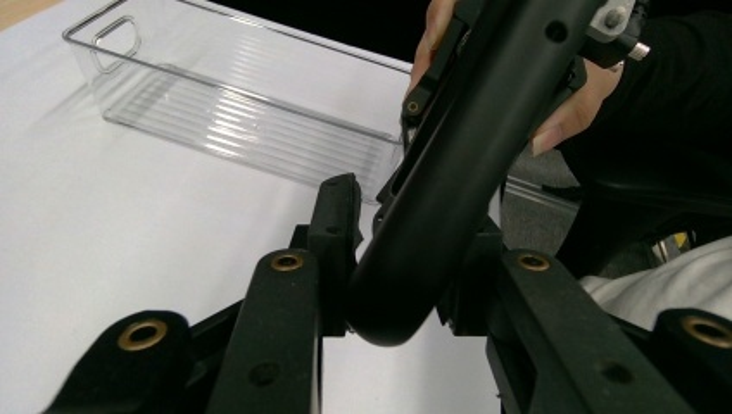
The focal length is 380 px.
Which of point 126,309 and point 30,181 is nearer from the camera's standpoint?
point 126,309

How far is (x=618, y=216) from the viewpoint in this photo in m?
0.414

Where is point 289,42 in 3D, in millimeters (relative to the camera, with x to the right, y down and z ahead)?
(-92, -198, 448)

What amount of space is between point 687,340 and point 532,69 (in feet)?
0.170

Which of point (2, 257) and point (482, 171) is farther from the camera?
point (2, 257)

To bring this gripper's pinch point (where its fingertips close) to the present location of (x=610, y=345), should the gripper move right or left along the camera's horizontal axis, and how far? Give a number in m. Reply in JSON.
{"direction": "right", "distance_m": 0.027}

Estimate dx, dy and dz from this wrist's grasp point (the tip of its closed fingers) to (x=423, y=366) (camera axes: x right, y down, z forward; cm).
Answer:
(2.8, 10.3, 13.4)

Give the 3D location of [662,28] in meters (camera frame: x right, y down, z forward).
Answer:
(0.214, -0.129, 0.269)

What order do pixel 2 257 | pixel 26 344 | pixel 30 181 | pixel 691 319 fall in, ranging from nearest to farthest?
1. pixel 691 319
2. pixel 26 344
3. pixel 2 257
4. pixel 30 181

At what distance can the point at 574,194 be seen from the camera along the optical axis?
1237mm

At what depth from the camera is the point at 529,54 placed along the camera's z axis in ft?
0.226

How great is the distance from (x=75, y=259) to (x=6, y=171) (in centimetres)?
9.6

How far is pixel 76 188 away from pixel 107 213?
0.033 m

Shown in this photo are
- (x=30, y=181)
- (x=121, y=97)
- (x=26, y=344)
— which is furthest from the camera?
(x=121, y=97)

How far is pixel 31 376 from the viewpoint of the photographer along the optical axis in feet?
0.651

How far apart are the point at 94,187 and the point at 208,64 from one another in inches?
7.07

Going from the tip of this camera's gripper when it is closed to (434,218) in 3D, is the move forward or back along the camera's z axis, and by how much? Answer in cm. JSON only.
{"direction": "back", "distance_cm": 4.0}

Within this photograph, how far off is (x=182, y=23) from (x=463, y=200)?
1.545ft

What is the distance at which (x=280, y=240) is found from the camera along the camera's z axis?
28.1 centimetres

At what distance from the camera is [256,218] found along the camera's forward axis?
28.8cm

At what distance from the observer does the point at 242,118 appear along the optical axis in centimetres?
34.9

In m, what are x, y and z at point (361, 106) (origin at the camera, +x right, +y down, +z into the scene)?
(-0.005, -0.108, 0.401)

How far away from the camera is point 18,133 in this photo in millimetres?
289

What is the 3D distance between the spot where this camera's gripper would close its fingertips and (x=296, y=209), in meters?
0.201

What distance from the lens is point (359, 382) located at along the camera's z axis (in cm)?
23.1

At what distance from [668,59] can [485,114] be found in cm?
29.2
